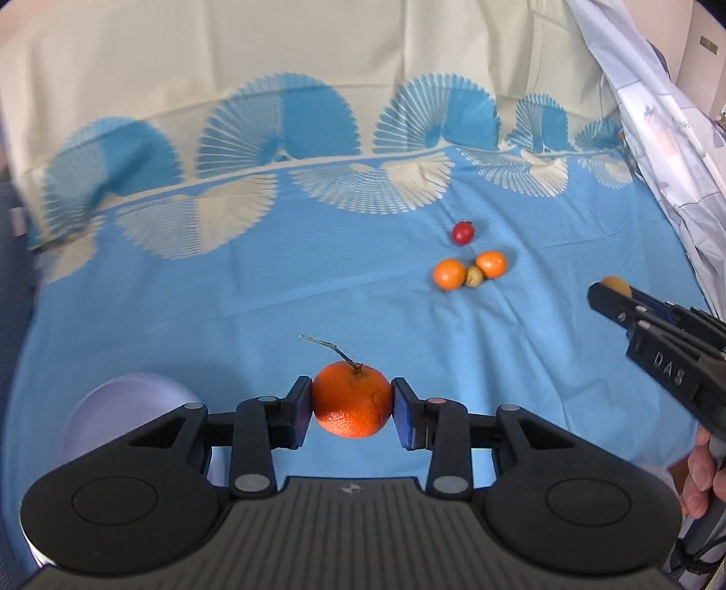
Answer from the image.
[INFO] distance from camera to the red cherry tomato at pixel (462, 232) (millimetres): 416
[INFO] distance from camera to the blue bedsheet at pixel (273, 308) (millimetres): 364
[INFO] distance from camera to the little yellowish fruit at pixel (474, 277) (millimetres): 380
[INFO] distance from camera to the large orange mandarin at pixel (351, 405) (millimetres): 123
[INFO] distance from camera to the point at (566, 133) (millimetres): 635
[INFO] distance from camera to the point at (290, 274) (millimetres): 392
